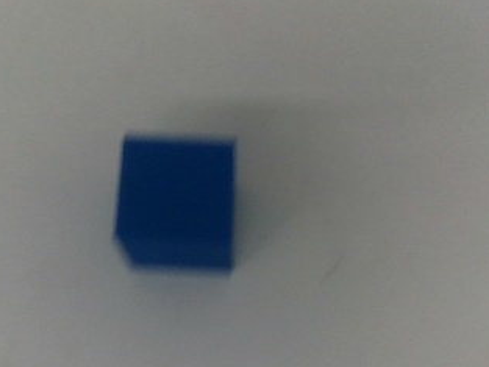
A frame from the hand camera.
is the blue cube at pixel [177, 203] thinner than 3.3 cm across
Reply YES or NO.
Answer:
NO
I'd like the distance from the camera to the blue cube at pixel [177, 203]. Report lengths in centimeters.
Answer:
29.7 cm
